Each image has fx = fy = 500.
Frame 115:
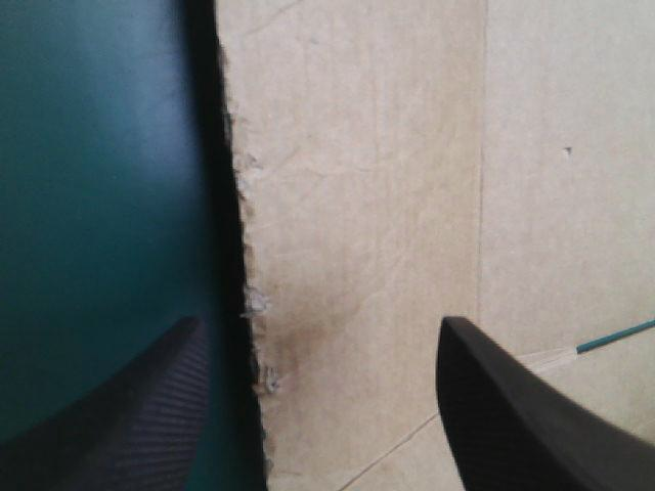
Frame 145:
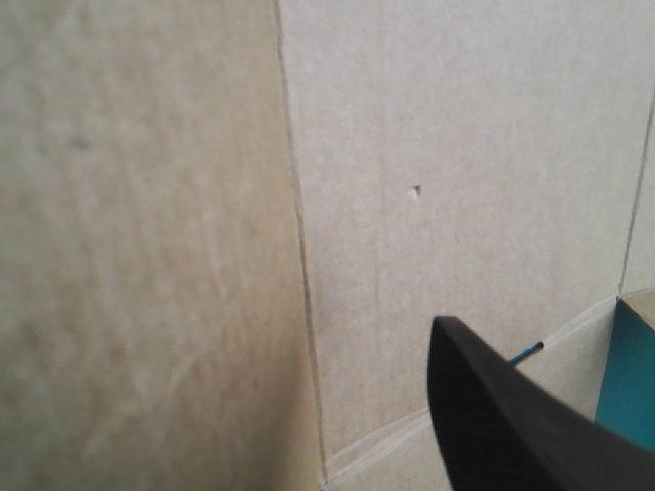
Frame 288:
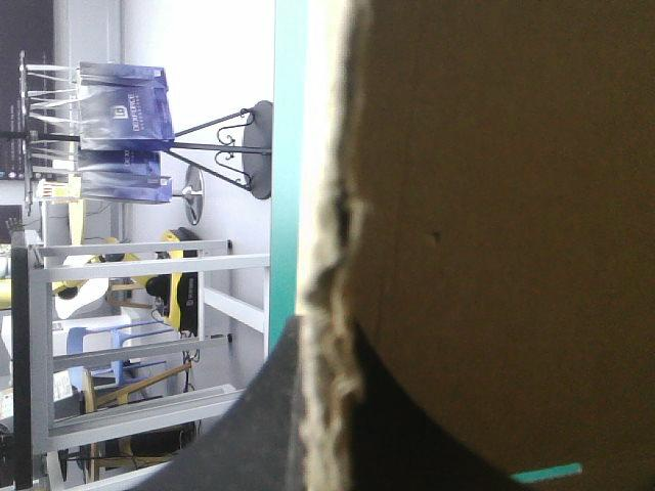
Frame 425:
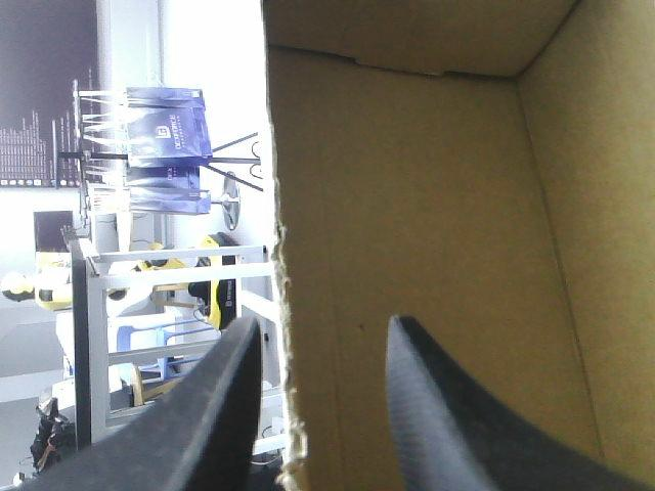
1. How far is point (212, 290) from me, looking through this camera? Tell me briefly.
Somewhere near 3472mm.
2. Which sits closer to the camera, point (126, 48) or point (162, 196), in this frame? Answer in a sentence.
Point (162, 196) is closer to the camera.
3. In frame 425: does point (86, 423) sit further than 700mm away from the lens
Yes
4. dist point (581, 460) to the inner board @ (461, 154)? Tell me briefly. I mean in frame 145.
Straight line: 119mm.
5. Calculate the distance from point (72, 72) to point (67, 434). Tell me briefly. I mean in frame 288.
About 1379mm apart.
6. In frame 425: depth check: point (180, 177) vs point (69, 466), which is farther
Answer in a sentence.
Point (180, 177) is deeper.
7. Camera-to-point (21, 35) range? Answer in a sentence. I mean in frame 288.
That's 4047mm.
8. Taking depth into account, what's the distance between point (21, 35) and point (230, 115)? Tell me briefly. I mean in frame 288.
Close to 2461mm.
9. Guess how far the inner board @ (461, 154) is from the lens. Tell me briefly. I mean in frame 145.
Looks like 171mm.
